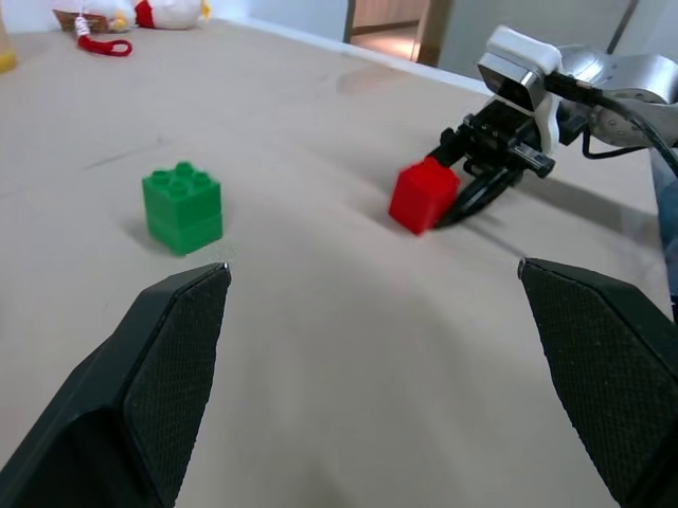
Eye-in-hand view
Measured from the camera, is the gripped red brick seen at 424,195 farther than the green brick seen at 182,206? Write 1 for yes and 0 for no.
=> 1
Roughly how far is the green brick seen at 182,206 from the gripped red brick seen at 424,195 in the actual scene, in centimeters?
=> 14.9 centimeters.
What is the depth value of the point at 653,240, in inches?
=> 13.2 inches.
